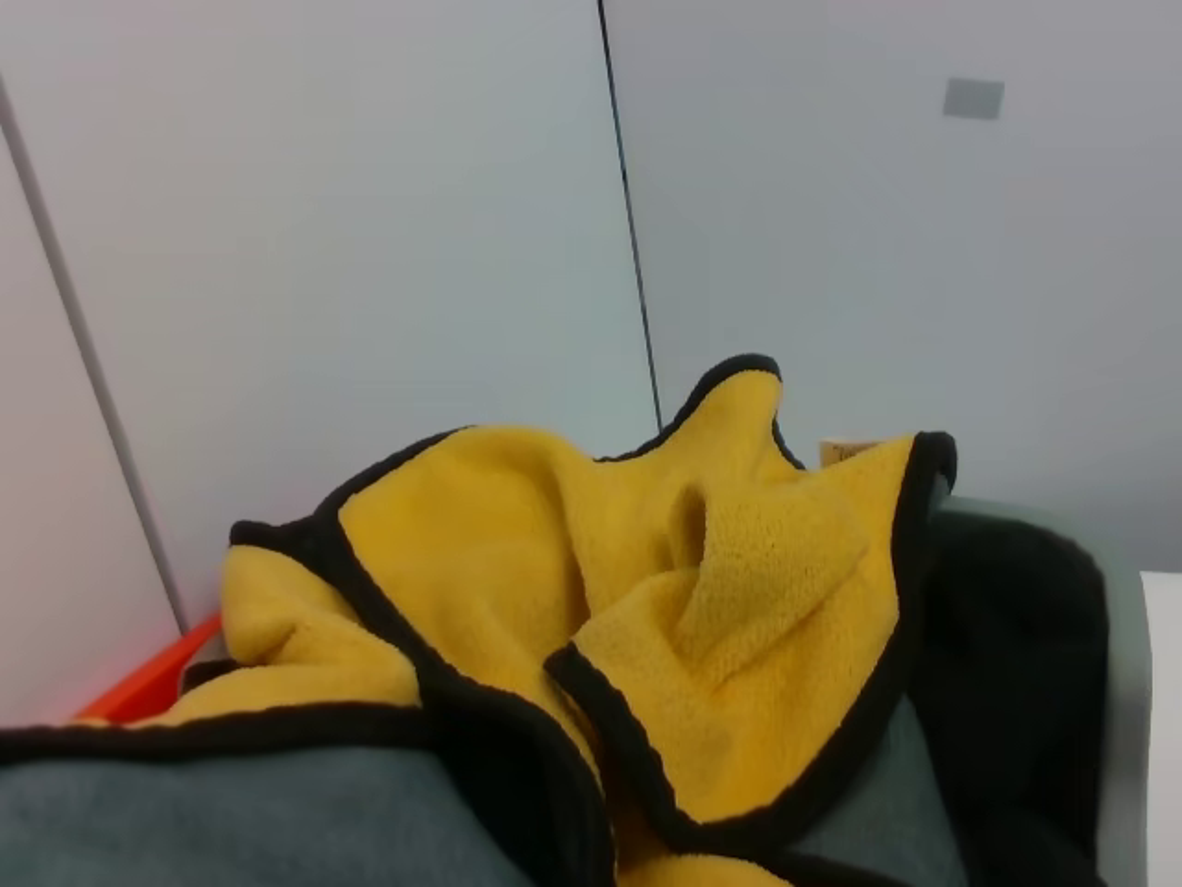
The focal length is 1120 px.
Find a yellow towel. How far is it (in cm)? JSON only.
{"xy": [678, 614], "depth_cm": 28.0}
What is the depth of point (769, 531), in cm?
27.8
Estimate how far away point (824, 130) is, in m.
0.605
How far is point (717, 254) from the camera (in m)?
0.648
